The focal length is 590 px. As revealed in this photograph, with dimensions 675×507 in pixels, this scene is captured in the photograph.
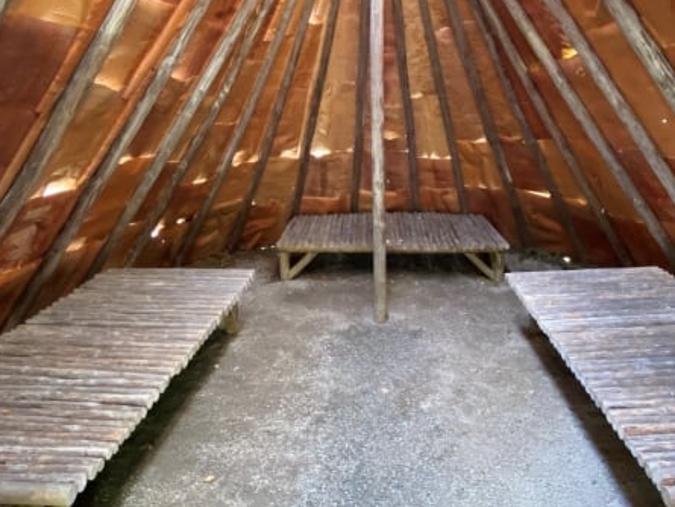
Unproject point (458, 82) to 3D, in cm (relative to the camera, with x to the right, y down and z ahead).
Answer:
(103, -145, 484)

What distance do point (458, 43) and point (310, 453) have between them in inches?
125

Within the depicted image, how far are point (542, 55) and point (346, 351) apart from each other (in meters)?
2.23

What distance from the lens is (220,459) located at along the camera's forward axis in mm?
2955

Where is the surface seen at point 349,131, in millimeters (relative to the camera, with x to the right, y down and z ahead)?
(120, -1148, 5426)

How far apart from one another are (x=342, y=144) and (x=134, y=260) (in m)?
2.09

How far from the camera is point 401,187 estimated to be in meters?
5.86

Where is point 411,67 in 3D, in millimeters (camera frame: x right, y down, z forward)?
(650, -1622, 4975)

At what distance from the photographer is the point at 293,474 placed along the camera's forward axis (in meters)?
2.80

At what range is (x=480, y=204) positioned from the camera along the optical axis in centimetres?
572

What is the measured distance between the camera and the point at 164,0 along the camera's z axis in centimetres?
259

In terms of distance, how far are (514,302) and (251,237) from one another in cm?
277

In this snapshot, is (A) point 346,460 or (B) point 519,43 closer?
(A) point 346,460

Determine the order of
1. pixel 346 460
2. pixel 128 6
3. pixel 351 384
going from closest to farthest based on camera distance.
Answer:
1. pixel 128 6
2. pixel 346 460
3. pixel 351 384

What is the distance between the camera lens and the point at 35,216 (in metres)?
3.14

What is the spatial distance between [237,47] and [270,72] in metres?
0.68

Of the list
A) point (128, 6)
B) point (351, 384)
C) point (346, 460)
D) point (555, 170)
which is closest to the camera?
point (128, 6)

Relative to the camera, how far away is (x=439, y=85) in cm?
485

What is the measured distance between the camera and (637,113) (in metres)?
2.96

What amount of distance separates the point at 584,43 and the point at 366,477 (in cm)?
232

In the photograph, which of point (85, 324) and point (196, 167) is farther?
point (196, 167)

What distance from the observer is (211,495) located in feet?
8.90
